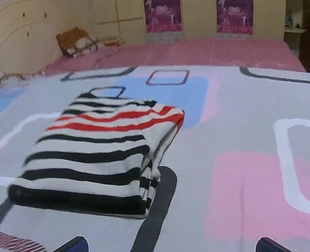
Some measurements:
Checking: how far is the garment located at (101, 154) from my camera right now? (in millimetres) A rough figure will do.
354 mm

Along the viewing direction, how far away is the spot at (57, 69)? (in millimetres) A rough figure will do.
1872 mm

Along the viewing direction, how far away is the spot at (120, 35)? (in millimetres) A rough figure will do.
2899 mm

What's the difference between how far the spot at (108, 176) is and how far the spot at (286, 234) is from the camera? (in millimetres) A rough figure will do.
78 mm

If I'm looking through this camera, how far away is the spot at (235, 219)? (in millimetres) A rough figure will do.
277 mm

